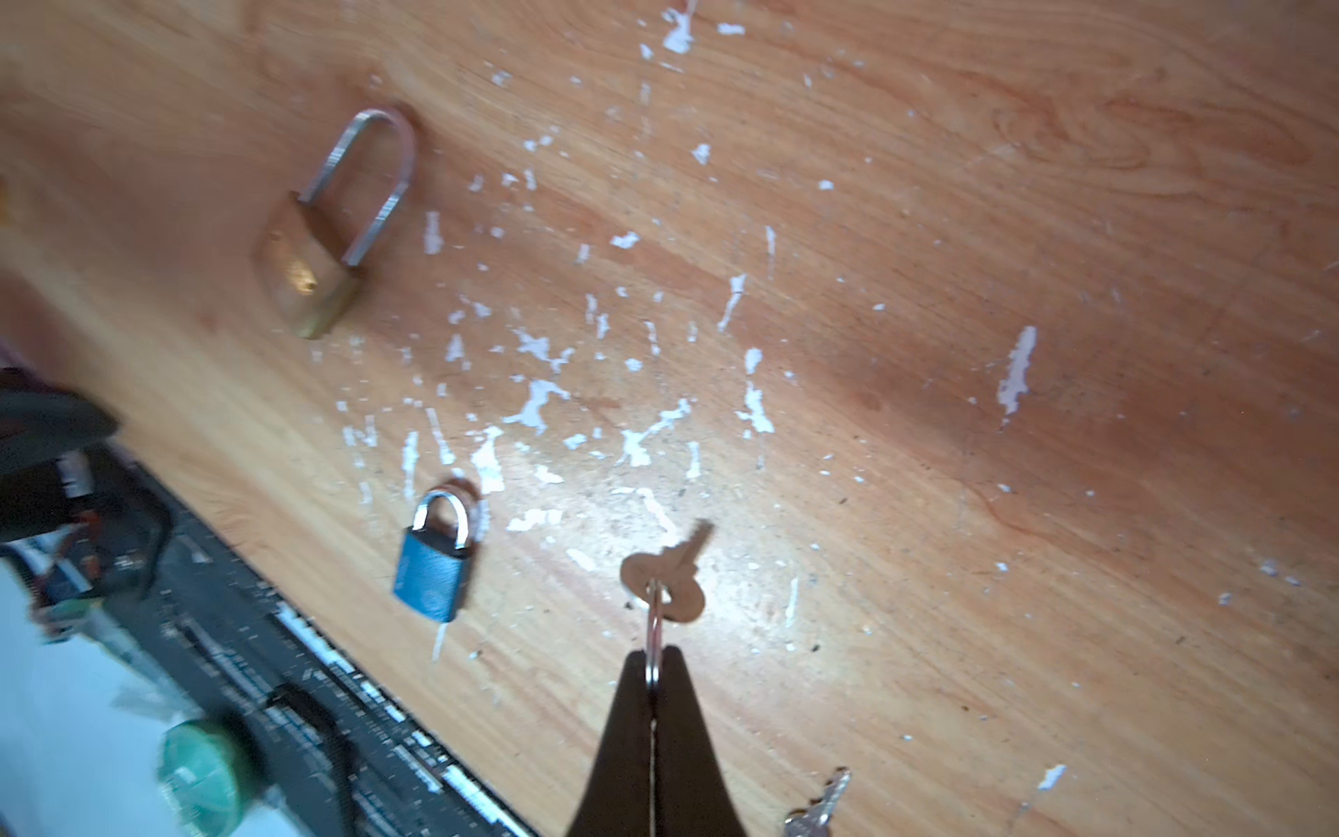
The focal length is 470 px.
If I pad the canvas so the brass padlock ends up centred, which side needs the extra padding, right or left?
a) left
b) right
a
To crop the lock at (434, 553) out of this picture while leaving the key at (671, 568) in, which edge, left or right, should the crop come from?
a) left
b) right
a
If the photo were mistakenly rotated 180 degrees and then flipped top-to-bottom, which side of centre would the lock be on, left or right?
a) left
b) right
b
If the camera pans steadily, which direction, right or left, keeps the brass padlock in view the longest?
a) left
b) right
a
